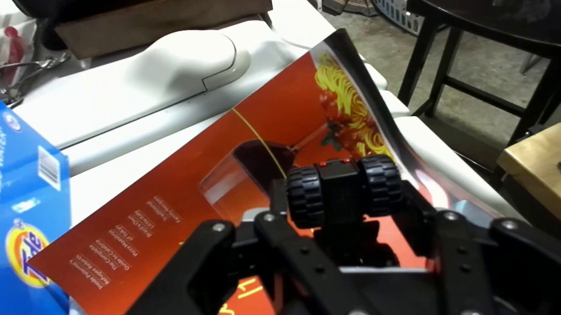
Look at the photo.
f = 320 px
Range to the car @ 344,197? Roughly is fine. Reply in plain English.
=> The depth is 0.15 m.
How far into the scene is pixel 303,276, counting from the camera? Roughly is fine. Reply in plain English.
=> Its depth is about 0.09 m.
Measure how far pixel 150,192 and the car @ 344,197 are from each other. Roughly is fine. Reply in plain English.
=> It's about 0.15 m.
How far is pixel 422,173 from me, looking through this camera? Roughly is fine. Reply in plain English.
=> Roughly 0.27 m.
